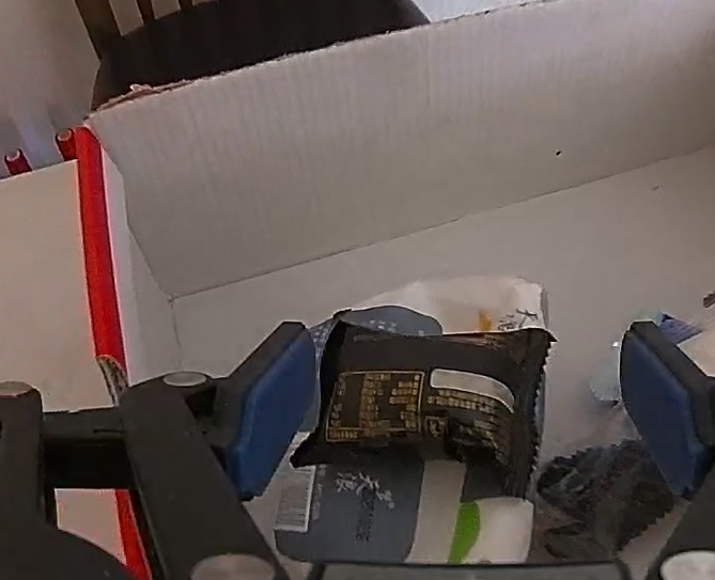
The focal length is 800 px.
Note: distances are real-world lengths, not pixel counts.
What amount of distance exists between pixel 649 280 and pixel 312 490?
0.177 m

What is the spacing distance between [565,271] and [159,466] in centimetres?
27.8

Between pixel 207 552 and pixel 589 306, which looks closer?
pixel 207 552

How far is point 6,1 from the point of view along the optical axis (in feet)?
3.107

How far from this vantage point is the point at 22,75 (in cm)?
105.1

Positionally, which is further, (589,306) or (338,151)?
(589,306)

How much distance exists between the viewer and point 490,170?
334mm

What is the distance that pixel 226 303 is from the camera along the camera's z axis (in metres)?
0.343

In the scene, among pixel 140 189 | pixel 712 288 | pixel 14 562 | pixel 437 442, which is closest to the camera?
pixel 14 562

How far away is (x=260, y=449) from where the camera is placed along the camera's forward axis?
10.9 cm

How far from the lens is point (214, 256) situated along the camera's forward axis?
328 mm

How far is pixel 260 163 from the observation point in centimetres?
29.2

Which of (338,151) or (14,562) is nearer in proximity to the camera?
(14,562)

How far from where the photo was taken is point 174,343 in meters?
0.321

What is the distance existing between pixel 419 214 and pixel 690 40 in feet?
0.453

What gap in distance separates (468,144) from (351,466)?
0.462 ft

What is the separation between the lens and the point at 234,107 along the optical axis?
268 mm

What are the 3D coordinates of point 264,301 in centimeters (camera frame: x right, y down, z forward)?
(-4.0, 0.6, 34.2)

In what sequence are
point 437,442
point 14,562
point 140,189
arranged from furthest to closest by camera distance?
point 140,189
point 437,442
point 14,562

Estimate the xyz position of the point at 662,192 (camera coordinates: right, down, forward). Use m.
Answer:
(0.143, -0.043, 0.355)

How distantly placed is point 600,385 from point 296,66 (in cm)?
16.3

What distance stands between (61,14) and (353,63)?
2.876 ft

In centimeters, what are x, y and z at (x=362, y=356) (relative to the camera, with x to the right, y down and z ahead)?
(0.1, 2.0, 24.4)
